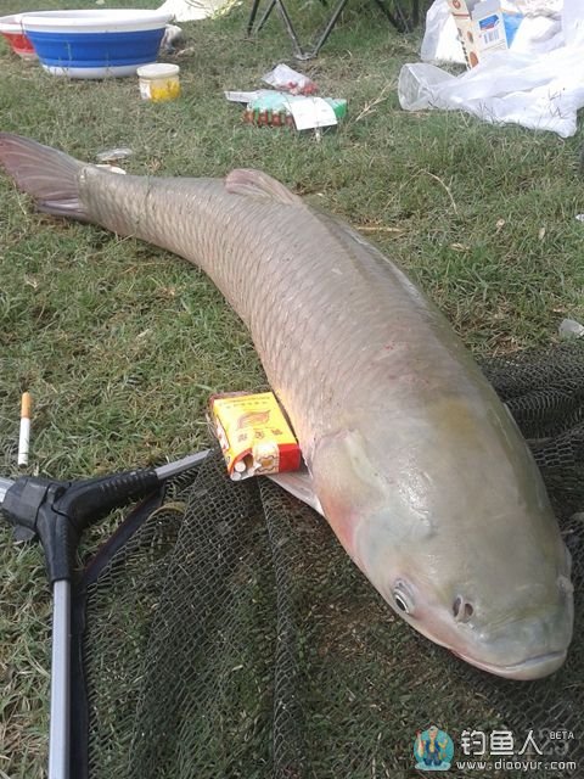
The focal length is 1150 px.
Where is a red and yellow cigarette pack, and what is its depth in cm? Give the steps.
Position in the image: (254, 435)
Endpoints: (220, 394), (284, 470)
Size in the image = √((284 - 220)² + (470 - 394)²) = 99 px
True size ≈ 8.2 cm
Depth = focal length × true size / size in the image = 1150 × 8.2 / 99 = 95.3 cm
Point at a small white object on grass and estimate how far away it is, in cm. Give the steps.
Position in the image: (24, 429)
Endpoints: (22, 464), (27, 392)
Size in the image = √((27 - 22)² + (464 - 392)²) = 72 px
True size ≈ 6.6 cm
Depth = focal length × true size / size in the image = 1150 × 6.6 / 72 = 105.4 cm
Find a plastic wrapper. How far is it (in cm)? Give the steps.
Position in the image: (290, 80)
Endpoints: (267, 73), (318, 90)
Size in the image = √((318 - 267)² + (90 - 73)²) = 54 px
True size ≈ 9.7 cm
Depth = focal length × true size / size in the image = 1150 × 9.7 / 54 = 206.6 cm
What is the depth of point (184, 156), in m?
1.675
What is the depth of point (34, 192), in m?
1.483
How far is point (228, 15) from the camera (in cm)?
296.3
